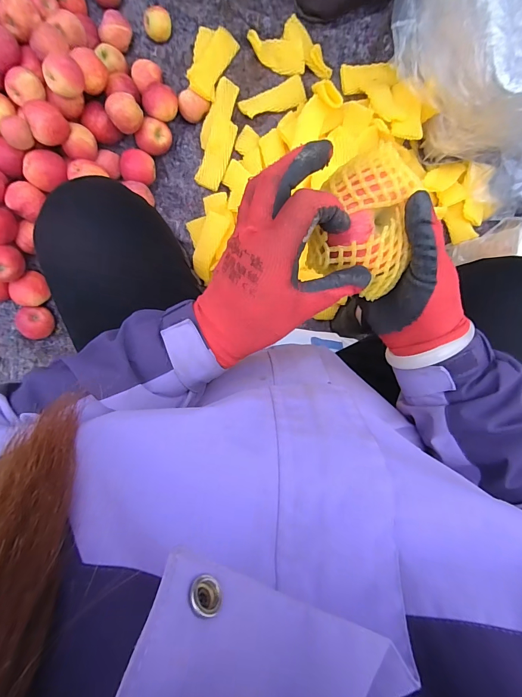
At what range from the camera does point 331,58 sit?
2.775ft

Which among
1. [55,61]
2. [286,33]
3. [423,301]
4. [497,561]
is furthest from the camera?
[286,33]

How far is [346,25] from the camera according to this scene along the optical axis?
0.835 m

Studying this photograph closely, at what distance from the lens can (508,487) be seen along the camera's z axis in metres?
0.292

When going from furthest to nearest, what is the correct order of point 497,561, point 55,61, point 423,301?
point 55,61, point 423,301, point 497,561

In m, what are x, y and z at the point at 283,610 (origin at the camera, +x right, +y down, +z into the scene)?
(0.007, 0.084, 0.109)

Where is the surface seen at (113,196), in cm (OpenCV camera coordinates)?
(-18.2, -18.8, 42.1)

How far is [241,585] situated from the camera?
0.356 ft

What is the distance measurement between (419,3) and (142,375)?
3.129ft

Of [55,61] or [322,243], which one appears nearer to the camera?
[322,243]

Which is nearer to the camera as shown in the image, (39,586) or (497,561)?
(39,586)

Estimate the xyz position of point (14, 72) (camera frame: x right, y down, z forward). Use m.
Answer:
(-0.501, -0.560, 0.692)

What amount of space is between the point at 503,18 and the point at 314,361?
2.323 ft

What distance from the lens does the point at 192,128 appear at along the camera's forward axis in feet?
2.789

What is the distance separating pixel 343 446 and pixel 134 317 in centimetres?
20.8

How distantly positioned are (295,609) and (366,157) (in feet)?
0.966

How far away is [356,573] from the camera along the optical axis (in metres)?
0.160

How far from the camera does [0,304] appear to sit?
2.898 feet

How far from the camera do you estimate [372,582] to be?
15.9cm

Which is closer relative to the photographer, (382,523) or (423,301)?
(382,523)

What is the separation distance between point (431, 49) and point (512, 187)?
36.3 centimetres

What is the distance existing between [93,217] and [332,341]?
1.494ft

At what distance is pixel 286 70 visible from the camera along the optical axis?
0.825m
